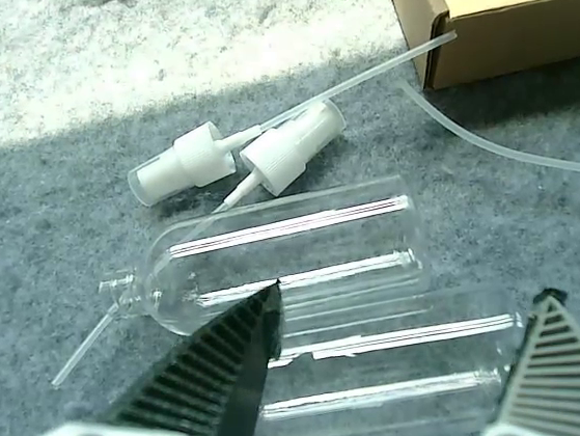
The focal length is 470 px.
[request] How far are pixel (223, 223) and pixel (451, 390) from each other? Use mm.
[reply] ~106 mm
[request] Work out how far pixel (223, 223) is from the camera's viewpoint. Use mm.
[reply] Somewhere near 194 mm.
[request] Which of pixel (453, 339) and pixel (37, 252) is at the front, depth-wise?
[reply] Pretty sure it's pixel (453, 339).
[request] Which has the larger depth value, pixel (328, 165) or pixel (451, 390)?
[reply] Pixel (328, 165) is the farther one.
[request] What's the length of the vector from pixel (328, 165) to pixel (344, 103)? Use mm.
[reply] The distance is about 31 mm.
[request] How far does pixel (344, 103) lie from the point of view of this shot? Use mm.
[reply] That's 206 mm.
